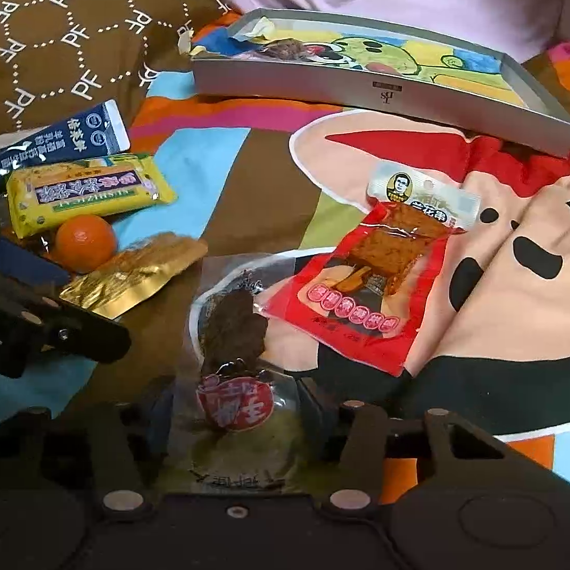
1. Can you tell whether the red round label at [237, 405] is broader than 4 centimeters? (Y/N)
N
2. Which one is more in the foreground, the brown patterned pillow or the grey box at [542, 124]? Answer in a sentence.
The nearer to the camera, of the brown patterned pillow and the grey box at [542, 124], is the grey box.
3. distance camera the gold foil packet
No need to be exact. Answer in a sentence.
The gold foil packet has a depth from the camera of 19 centimeters.
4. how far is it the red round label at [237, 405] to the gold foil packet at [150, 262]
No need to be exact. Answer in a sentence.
The distance separating the red round label at [237, 405] and the gold foil packet at [150, 262] is roughly 9 centimeters.
